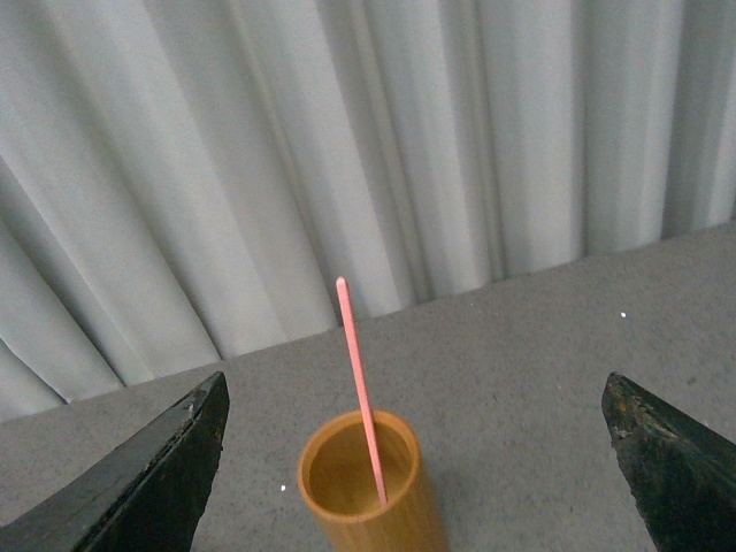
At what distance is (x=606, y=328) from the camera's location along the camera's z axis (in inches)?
20.19

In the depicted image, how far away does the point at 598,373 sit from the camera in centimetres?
46.4

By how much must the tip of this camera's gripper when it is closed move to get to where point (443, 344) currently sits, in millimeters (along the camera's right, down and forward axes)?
(82, 54, 455)

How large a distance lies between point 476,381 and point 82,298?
498mm

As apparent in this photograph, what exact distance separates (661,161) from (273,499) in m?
0.602

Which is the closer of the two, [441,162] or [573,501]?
[573,501]

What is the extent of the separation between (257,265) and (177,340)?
16.2 cm

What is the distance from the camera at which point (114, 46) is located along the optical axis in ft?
1.446

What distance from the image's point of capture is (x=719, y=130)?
56.5 cm

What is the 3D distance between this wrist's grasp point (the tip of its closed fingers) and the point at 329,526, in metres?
0.210

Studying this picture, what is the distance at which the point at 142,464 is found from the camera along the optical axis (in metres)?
0.070

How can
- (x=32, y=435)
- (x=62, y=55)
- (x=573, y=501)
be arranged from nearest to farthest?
(x=573, y=501), (x=62, y=55), (x=32, y=435)

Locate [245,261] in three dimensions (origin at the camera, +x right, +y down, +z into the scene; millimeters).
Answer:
(-151, -25, 561)

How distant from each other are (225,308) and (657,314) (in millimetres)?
529

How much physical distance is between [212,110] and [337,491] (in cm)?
38.1

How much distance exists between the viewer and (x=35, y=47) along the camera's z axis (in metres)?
0.426

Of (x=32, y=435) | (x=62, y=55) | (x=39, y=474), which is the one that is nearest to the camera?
(x=62, y=55)

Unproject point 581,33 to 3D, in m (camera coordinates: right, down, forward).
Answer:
(0.236, -0.275, 0.503)

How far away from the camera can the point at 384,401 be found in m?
0.500

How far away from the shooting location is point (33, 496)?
51.0cm

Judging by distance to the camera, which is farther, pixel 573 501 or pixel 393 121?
pixel 393 121

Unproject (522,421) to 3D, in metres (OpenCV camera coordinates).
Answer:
(0.148, 0.134, 0.438)

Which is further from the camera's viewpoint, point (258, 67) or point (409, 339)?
point (409, 339)

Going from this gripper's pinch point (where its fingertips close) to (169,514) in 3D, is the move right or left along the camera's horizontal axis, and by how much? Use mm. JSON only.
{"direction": "left", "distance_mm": 41}

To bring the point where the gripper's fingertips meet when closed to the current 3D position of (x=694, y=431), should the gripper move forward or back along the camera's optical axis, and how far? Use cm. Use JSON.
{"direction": "back", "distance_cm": 2.2}

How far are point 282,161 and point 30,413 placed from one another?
507 millimetres

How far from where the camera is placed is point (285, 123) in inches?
20.72
